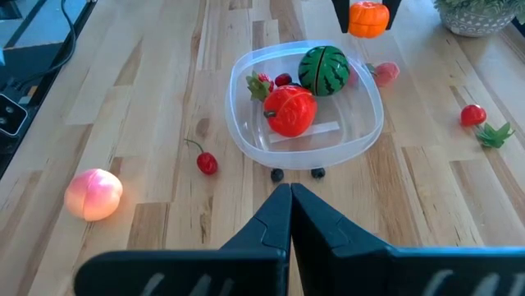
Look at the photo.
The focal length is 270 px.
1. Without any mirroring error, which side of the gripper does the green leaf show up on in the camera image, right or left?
Right
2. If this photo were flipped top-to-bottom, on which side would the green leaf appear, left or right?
Right
